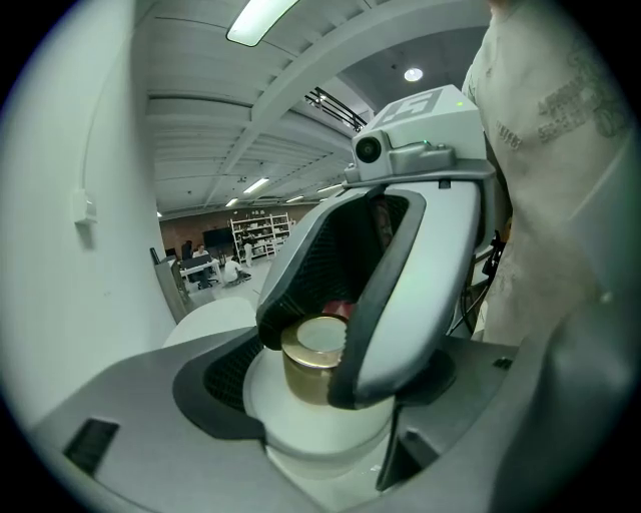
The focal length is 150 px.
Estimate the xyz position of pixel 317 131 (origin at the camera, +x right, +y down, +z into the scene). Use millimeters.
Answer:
(-31, -1840, 1868)

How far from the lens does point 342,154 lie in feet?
8.681

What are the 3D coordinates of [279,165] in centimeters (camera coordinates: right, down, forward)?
(-96.2, -215.2, 323.6)

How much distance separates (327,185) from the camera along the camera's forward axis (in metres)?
4.816

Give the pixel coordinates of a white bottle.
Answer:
(323, 430)

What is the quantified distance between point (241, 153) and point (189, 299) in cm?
238.1

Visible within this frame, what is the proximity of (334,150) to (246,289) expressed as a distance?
3.702 metres

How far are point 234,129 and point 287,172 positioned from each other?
2.308 m

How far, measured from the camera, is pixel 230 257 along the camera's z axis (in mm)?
4898

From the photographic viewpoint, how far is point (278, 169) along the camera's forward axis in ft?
11.339

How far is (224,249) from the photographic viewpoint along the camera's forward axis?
4714 millimetres

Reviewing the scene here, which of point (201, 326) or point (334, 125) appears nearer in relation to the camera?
point (201, 326)

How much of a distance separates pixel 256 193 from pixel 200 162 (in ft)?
7.278

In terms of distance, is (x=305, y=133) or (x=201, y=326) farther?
(x=305, y=133)

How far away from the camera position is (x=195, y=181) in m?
2.689

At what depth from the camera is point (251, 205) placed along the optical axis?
189.17 inches

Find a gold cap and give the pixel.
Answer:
(312, 354)

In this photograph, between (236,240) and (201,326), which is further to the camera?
(236,240)

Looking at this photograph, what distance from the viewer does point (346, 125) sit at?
2.173 meters
